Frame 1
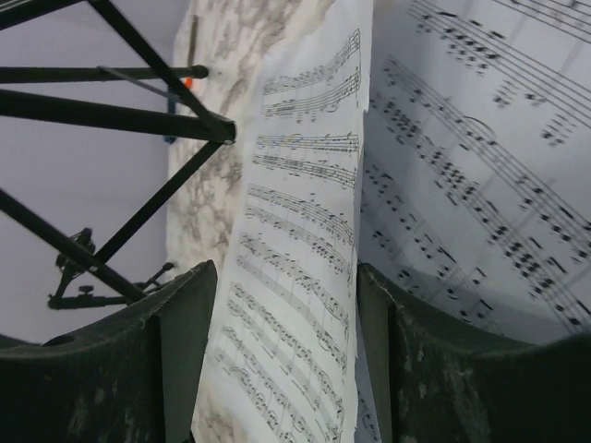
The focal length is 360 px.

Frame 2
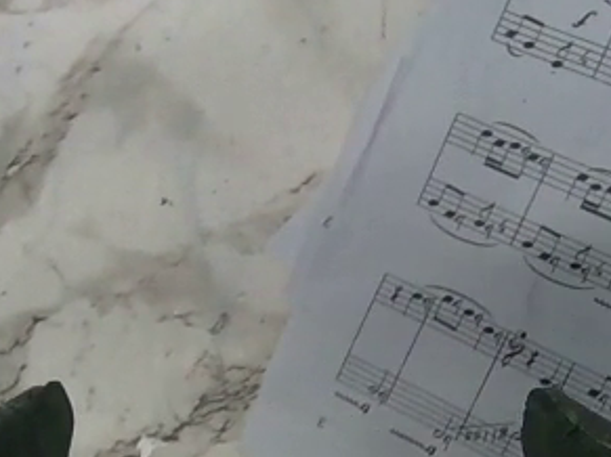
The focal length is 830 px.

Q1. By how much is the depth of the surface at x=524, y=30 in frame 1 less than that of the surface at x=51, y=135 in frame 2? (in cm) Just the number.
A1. 13.5

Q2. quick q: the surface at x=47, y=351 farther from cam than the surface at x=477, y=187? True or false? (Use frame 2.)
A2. True.

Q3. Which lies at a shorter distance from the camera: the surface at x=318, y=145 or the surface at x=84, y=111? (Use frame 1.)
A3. surface at x=318, y=145

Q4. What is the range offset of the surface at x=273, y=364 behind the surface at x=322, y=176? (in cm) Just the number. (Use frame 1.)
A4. 3.9

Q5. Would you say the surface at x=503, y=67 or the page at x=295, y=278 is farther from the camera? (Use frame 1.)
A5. page at x=295, y=278

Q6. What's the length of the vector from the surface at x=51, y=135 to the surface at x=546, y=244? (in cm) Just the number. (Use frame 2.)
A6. 14.5

